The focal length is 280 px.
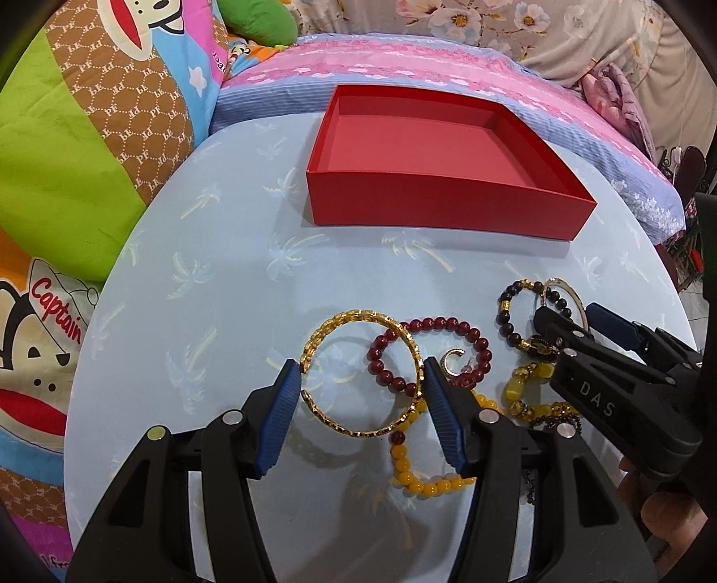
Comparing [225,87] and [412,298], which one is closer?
[412,298]

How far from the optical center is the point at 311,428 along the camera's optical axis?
129 mm

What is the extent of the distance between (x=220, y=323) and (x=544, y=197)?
0.245 m

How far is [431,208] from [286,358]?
139 mm

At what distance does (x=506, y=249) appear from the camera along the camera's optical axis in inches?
7.67

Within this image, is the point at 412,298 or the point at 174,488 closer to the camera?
the point at 174,488

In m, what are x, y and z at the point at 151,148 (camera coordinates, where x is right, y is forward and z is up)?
(-0.242, 0.222, 0.167)

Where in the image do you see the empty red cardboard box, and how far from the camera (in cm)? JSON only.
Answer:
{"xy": [447, 204], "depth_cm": 18.1}

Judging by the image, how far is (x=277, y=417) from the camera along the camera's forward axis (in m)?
0.081

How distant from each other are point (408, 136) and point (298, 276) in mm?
233

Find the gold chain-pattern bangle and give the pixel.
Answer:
(363,371)

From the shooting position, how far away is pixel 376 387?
141 millimetres

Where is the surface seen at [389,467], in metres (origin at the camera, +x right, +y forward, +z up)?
(0.016, 0.118, -0.089)

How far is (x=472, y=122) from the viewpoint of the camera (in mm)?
323

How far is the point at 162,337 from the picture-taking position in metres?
0.152

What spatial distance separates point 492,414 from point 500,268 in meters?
0.141

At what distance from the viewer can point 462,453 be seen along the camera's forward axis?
62 millimetres

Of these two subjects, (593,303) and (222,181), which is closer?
(593,303)

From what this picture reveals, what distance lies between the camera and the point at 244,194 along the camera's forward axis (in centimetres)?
23.0
